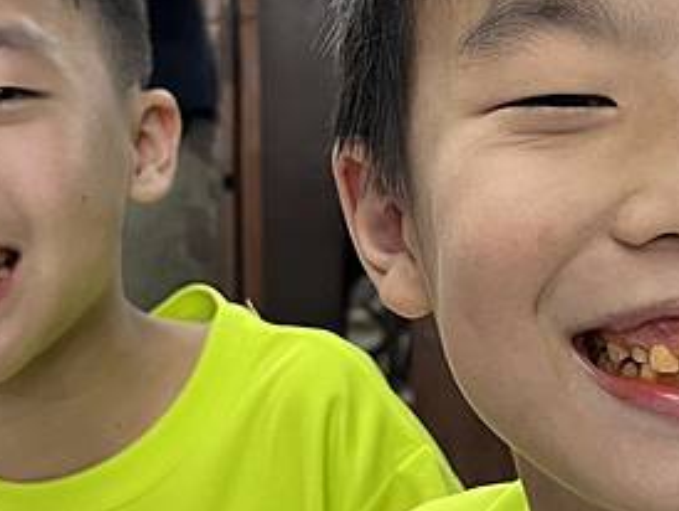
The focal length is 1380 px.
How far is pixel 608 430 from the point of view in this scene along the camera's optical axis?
58cm

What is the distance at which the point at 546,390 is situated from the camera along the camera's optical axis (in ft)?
1.97

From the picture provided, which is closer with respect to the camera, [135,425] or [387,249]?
[387,249]

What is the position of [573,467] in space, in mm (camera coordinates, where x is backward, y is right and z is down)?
(-600, 103, 93)

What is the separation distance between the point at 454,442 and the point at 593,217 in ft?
1.71

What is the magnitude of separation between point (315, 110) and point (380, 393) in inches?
9.2

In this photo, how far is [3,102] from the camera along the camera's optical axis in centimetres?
85

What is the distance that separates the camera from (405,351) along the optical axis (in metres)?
1.26

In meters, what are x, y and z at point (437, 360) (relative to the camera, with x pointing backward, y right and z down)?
(-1.01, 0.07, 0.08)

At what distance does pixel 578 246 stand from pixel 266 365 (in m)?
0.50

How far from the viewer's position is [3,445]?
3.40 ft

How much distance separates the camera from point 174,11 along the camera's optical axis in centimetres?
119

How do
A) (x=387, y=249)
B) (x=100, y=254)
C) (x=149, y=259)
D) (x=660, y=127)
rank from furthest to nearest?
(x=149, y=259)
(x=100, y=254)
(x=387, y=249)
(x=660, y=127)

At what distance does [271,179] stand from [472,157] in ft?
2.14

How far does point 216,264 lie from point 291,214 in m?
0.08

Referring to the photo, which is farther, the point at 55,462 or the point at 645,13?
the point at 55,462

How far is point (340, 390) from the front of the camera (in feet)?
3.33

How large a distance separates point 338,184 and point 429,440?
0.91 ft

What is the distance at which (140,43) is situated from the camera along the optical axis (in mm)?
1035

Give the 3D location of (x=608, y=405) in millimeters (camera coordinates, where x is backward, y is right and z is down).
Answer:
(-580, 114, 64)

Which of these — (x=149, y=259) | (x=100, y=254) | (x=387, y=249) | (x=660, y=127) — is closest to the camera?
(x=660, y=127)

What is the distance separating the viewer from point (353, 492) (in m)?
0.99

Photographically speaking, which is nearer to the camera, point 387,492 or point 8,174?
point 8,174
